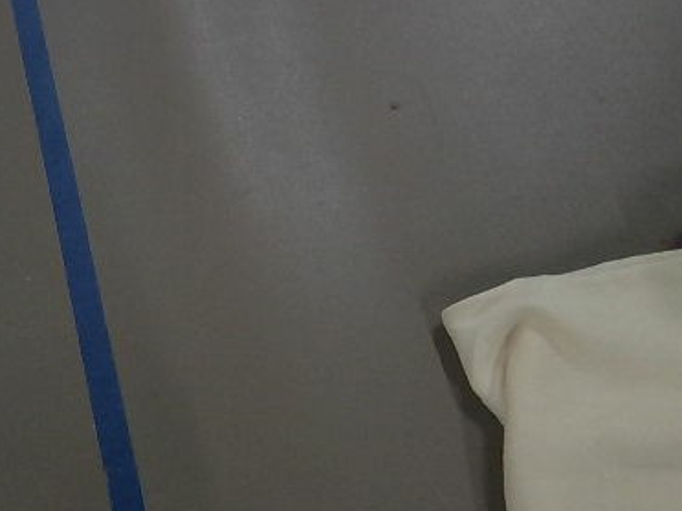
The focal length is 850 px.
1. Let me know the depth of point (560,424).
approximately 27.3 cm
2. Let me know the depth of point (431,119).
approximately 30.4 cm
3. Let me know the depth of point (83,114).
approximately 30.0 cm
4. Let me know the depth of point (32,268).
approximately 28.2 cm
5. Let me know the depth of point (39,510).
approximately 25.9 cm
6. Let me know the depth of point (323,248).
approximately 28.8 cm
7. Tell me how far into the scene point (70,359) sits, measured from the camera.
approximately 27.3 cm
